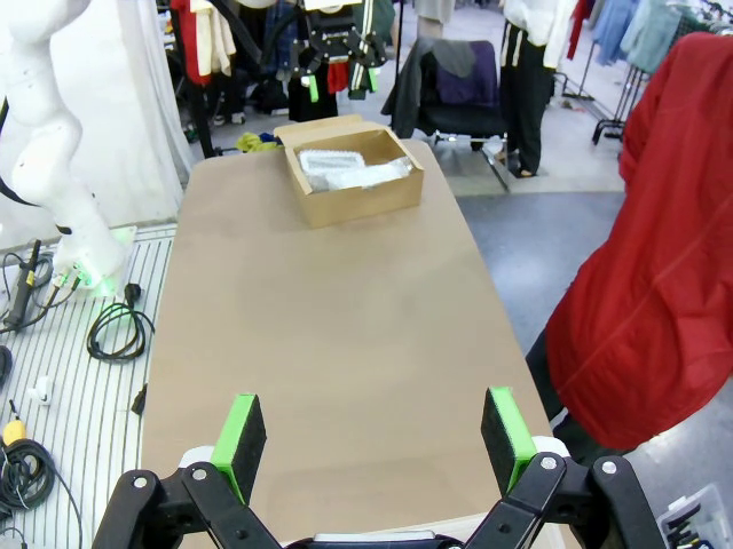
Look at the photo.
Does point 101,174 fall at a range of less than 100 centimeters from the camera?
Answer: No
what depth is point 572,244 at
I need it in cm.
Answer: ~214.4 centimeters
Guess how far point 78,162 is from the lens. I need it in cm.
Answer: ~159.4 centimeters
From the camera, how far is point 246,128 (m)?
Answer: ~2.773 meters
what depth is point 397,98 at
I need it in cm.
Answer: ~220.2 centimeters
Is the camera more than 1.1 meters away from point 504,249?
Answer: Yes
